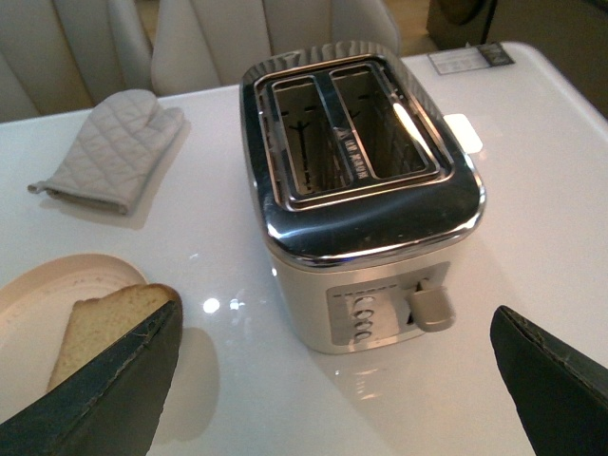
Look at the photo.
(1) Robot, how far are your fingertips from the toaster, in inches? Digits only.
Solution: 6.1
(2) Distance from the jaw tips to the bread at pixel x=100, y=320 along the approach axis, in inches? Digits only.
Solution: 8.1
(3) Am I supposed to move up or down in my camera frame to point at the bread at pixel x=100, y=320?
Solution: down
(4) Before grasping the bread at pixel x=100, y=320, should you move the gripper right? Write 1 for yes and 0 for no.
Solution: 0
